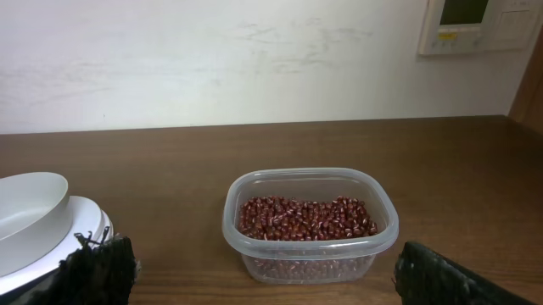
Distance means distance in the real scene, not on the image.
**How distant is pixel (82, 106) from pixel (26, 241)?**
About 45.7 cm apart.

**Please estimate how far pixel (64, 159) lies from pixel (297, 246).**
Best guess: 50.7 cm.

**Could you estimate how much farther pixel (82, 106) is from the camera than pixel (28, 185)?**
Something like 29.8 cm.

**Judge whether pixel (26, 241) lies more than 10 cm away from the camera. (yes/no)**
Yes.

